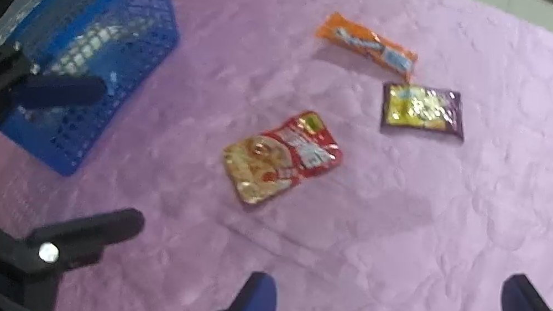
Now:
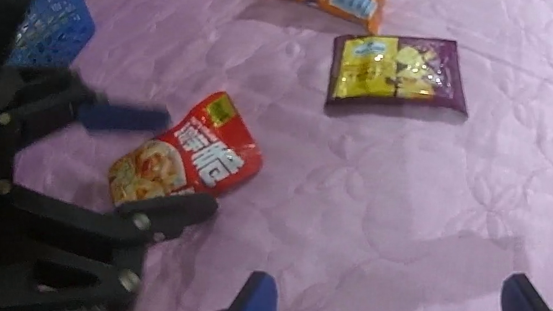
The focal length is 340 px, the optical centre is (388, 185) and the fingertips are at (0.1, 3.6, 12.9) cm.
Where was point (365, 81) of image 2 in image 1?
[405, 115]
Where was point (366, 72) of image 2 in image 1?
[406, 109]
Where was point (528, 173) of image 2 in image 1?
[498, 176]
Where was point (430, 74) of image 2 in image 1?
[444, 114]
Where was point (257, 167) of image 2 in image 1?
[340, 160]
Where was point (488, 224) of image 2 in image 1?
[472, 202]
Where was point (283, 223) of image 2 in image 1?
[357, 195]
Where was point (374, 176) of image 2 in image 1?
[409, 172]
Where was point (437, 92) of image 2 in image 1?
[447, 125]
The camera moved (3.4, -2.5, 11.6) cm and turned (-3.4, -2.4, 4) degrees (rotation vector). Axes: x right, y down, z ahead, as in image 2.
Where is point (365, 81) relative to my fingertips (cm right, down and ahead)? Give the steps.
In image 1: (405, 115)
Lens distortion: small
Corrected for the turn = (405, 115) rotated by (3.4, 2.4, -4) degrees = (414, 92)
Disparity in x = 414 - 365 = 49 px
Pixels from centre = 414 - 388 = 26 px
Depth = (focal length · move right - pixels from centre · move ahead) / disparity = (340 · 3.4 - 26 · 11.6) / 49 = (1156 - 301.6) / 49 = 854.4 / 49 = 17.4 cm
Right of the camera = (x - centre x) · depth / focal length = (365 - 388) · 17.4 / 340 = -1.2 cm
Down from the camera = (y - centre y) · depth / focal length = (81 - 185) · 17.4 / 340 = -5.3 cm
Offset = (right, down, depth) - fingertips = (-1.2, -5.3, 17.4) - (0.1, 3.6, 12.9) = (-1.3, -8.9, 4.5) cm
Between the fingers? no
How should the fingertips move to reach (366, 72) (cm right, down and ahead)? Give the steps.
In image 1: (406, 109)
Lens distortion: small
Corrected for the turn = (406, 109) rotated by (3.4, 2.4, -4) degrees = (415, 86)
Disparity in x = 415 - 366 = 49 px
Pixels from centre = 415 - 388 = 27 px
Depth = (focal length · move right - pixels from centre · move ahead) / disparity = (340 · 3.4 - 27 · 11.6) / 49 = (1156 - 313.2) / 49 = 842.8 / 49 = 17.2 cm
Right of the camera ≈ -1.2 cm
Down from the camera ≈ -6.0 cm
Offset = (right, down, depth) - fingertips = (-1.2, -6.0, 17.2) - (0.1, 3.6, 12.9) = (-1.3, -9.6, 4.3) cm
Between the fingers? no
